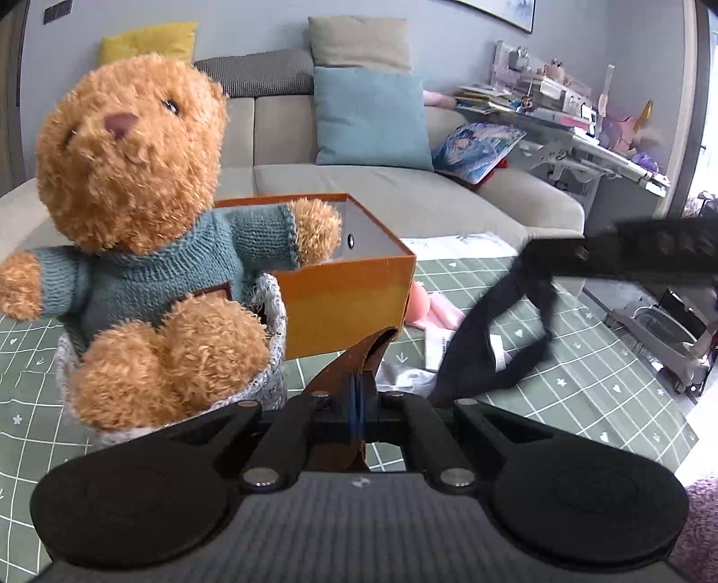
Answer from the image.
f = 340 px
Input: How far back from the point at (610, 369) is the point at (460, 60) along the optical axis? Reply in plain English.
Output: My estimate is 0.885 meters.
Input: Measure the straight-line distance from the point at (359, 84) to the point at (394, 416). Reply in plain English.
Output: It's about 1.242 meters.
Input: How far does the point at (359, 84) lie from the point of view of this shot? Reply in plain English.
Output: It's roughly 1.034 meters from the lens.
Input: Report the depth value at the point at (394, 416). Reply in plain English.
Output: Maybe 0.096 meters.
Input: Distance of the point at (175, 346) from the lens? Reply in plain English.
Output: Looks like 0.114 meters.
